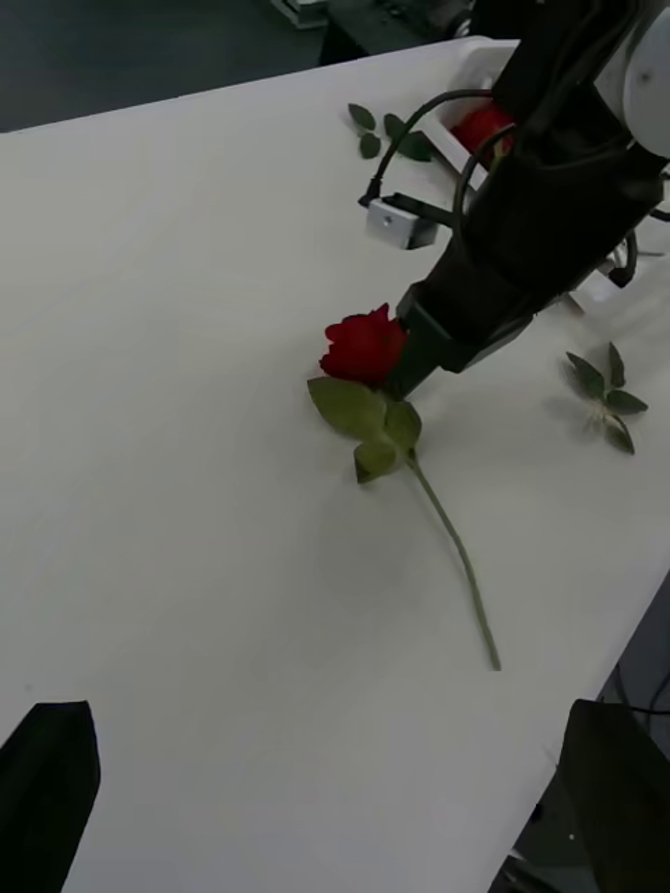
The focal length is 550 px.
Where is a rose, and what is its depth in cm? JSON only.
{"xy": [366, 345], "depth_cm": 43.2}
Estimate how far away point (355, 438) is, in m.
0.473
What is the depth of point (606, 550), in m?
0.497
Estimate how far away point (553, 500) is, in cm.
50.6
